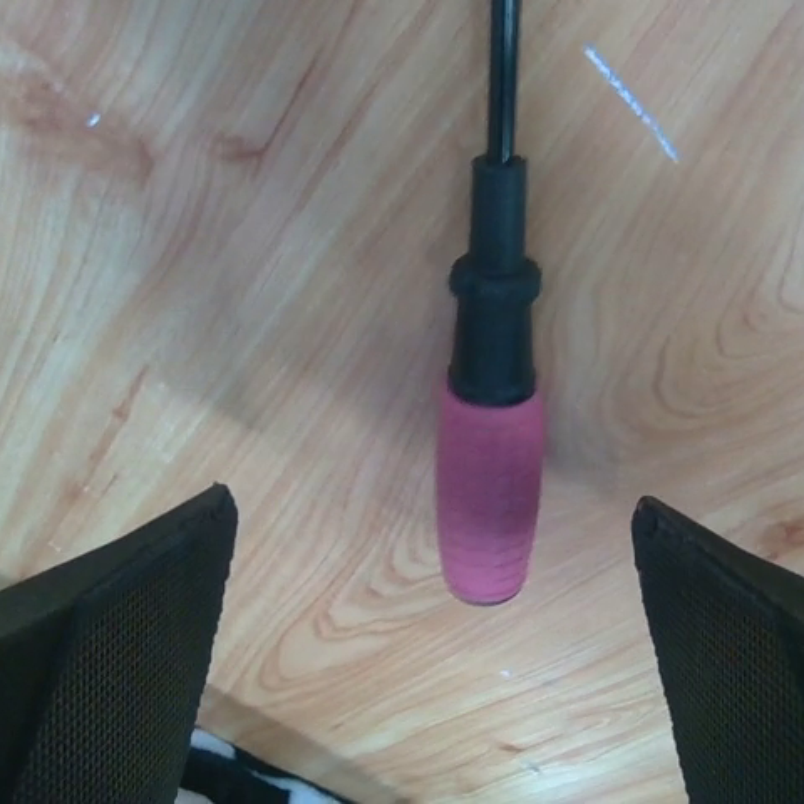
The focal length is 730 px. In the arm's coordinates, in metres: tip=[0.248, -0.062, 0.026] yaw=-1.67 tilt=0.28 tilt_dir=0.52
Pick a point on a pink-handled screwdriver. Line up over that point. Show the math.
Pink-handled screwdriver: at (493, 417)
Spot straight below the gripper: (432, 496)
Gap right in the picture ≈ 0.012 m
Gap up in the picture ≈ 0.022 m
Picture right, in the arm's axes = (cos(yaw), sin(yaw)) = (cos(-1.67), sin(-1.67)) = (-0.099, -0.995)
Picture up, in the arm's axes = (-sin(yaw), cos(yaw)) = (0.995, -0.099)
Move = gap right × picture right + gap up × picture up = 0.012 × (-0.099, -0.995) + 0.022 × (0.995, -0.099) = (0.021, -0.014) m
New position = tip + move = (0.248, -0.062) + (0.021, -0.014) = (0.269, -0.076) m
Length of the move = √(0.021² + (-0.014)²) = 0.025 m
Lined up before moving (within 0.02 m)? 0.025 ≥ 0.02, so no
